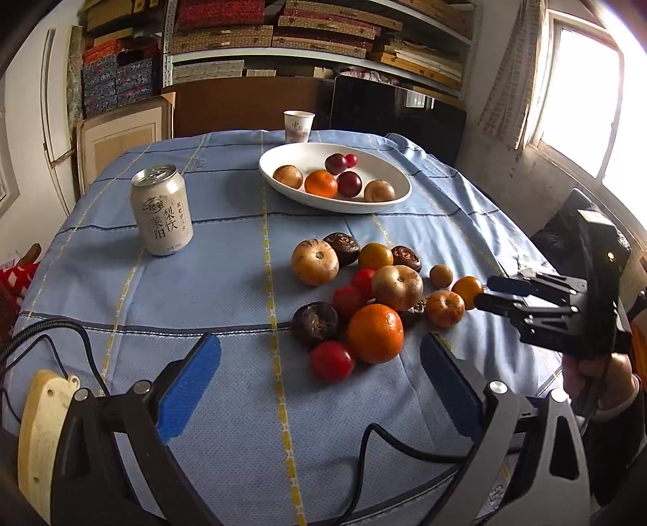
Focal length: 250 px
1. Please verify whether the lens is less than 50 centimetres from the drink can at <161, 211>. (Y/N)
Y
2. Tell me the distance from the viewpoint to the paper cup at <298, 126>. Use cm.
roughly 50.3 centimetres
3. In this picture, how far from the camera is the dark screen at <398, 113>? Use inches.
roughly 47.9 inches
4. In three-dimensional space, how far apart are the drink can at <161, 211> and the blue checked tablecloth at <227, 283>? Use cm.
roughly 10.1 centimetres
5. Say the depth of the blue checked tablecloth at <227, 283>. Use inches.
roughly 9.2 inches
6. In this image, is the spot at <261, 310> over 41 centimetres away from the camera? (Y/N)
N
